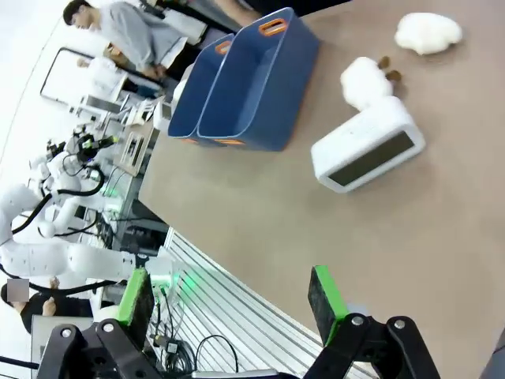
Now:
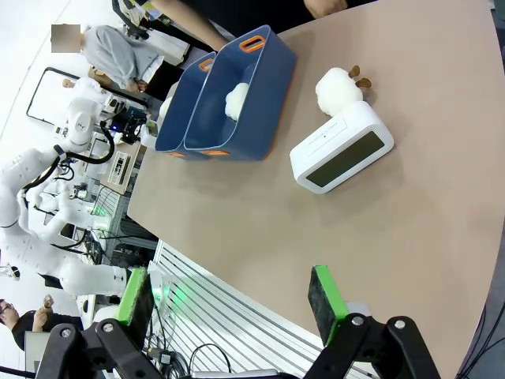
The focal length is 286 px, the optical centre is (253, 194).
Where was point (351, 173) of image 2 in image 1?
[377, 173]
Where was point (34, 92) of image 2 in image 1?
[48, 72]
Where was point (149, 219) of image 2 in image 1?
[160, 205]
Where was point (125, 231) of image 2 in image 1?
[136, 213]
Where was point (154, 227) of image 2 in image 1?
[164, 215]
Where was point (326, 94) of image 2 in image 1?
[352, 85]
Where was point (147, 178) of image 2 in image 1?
[159, 164]
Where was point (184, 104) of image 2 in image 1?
[199, 88]
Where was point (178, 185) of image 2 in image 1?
[191, 171]
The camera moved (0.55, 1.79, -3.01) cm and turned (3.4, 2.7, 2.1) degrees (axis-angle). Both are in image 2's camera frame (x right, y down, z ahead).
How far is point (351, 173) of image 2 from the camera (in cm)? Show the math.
In image 1: (377, 173)
Lens distortion: too large to triangulate
Depth ≈ 38.4 cm
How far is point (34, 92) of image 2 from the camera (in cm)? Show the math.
In image 1: (48, 72)
Lens distortion: too large to triangulate
Depth ≈ 317.6 cm
